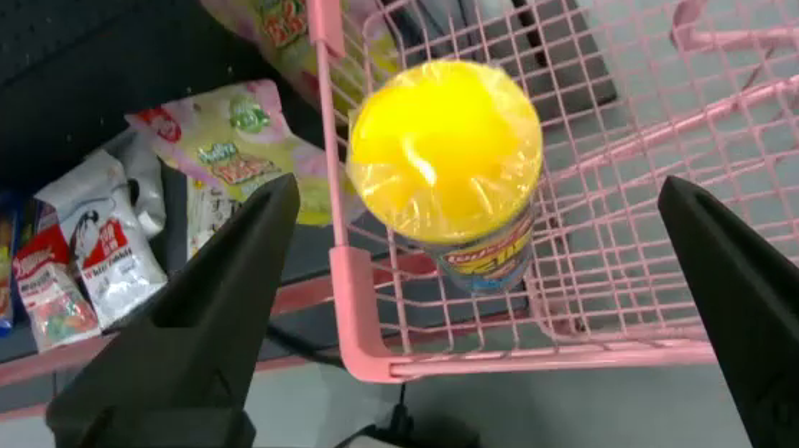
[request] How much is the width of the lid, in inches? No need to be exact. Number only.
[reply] 3
